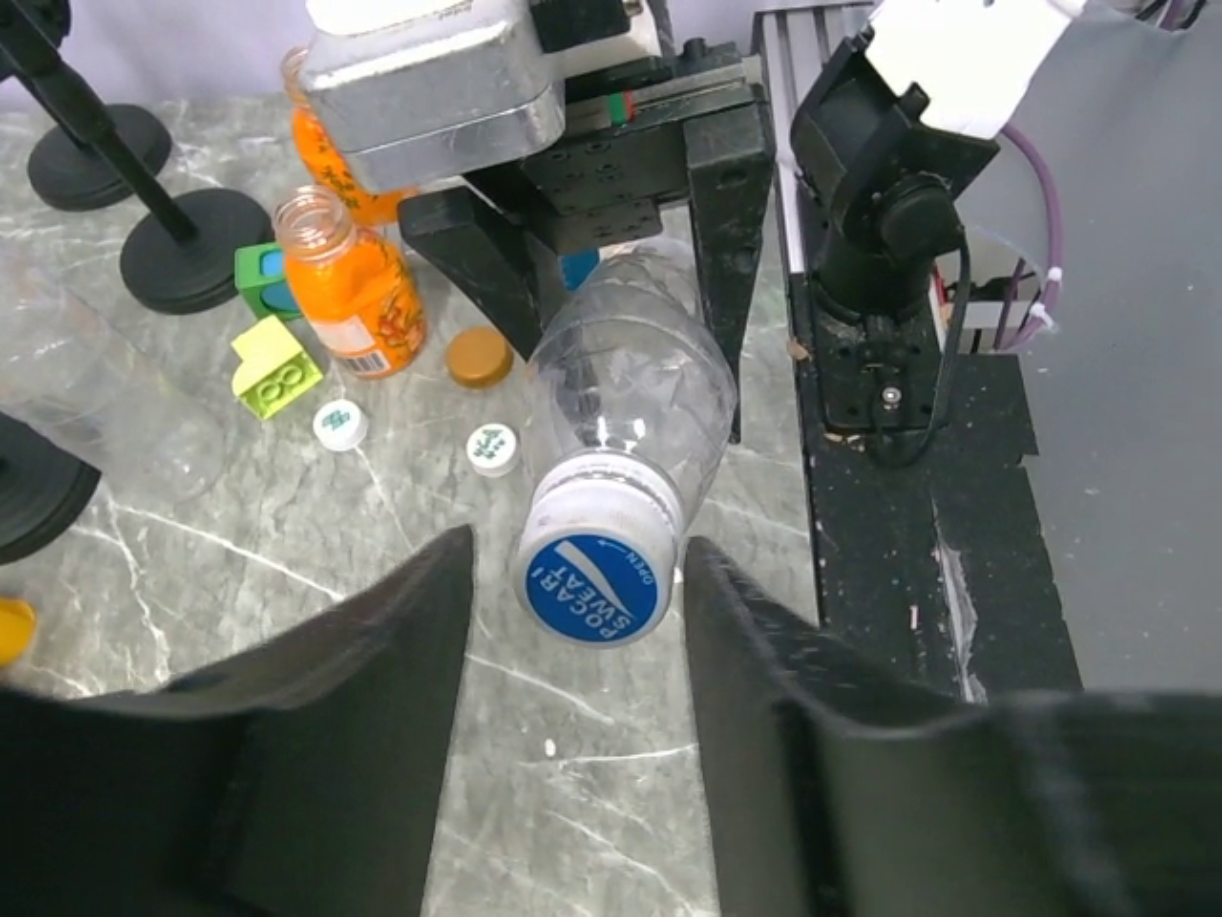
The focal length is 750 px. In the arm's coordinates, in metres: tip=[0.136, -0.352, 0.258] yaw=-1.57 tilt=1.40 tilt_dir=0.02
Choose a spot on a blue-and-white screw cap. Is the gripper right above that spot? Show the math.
Blue-and-white screw cap: at (596, 583)
Spot straight below the gripper: (578, 551)
Gap right in the picture ≈ 0.005 m
Gap up in the picture ≈ -0.011 m
Picture right, in the arm's axes = (cos(yaw), sin(yaw)) = (cos(-1.57), sin(-1.57)) = (0.001, -1.000)
Picture up, in the arm's axes = (-sin(yaw), cos(yaw)) = (1.000, 0.001)
Move = gap right × picture right + gap up × picture up = 0.005 × (0.001, -1.000) + (-0.011) × (1.000, 0.001) = (-0.011, -0.005) m
Target = tip + move = (0.136, -0.352) + (-0.011, -0.005) = (0.125, -0.357) m
Length of the move = √((-0.011)² + (-0.005)²) = 0.012 m
Lined up (within 0.02 m)? 0.012 < 0.02, so yes
